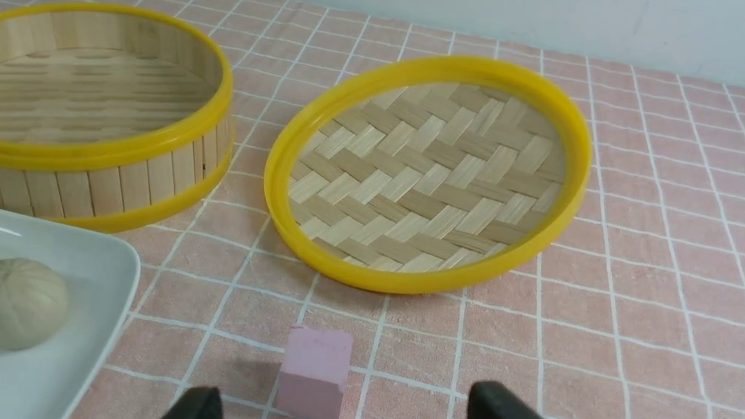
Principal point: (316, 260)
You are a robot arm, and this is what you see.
Assuming the axes x right, y down, z forward, what is the location of the shallow woven lid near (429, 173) in centimetres relative to the camera?
=> (8.2, -6.4, 49.2)
